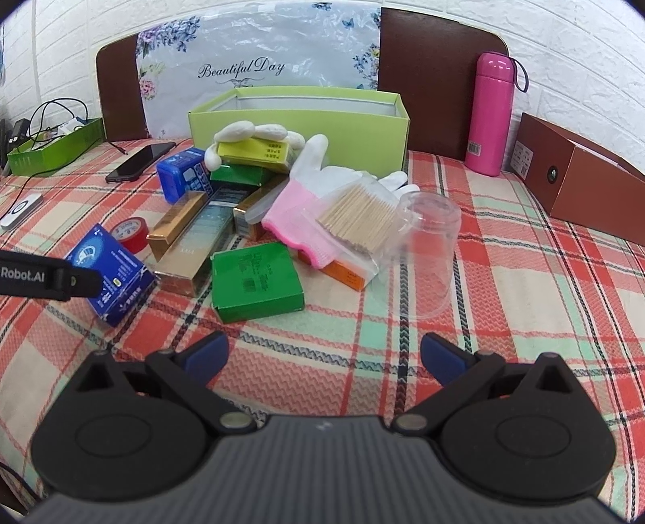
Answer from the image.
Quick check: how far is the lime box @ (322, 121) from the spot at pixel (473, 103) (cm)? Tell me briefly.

Just about 25.5 cm.

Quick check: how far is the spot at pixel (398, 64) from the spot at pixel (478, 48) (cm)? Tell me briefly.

Just about 13.9 cm.

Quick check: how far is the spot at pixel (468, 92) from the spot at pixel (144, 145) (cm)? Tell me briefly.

Just about 61.0 cm.

